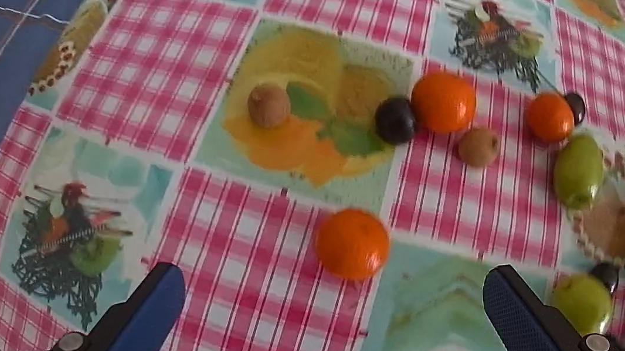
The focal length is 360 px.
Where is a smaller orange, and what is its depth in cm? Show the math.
Pixel: (352, 239)
Opposite edges: (319, 261), (385, 228)
Size in the image = sqrt((385 - 319)**2 + (261 - 228)**2) = 74 px
Physical size ~ 3.5 cm
Depth = focal length * physical size / size in the image = 360 * 3.5 / 74 = 17.0 cm
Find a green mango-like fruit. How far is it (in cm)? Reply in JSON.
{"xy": [577, 171], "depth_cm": 18.7}
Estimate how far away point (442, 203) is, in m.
0.204
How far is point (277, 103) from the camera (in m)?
0.198
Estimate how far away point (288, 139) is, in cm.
21.0
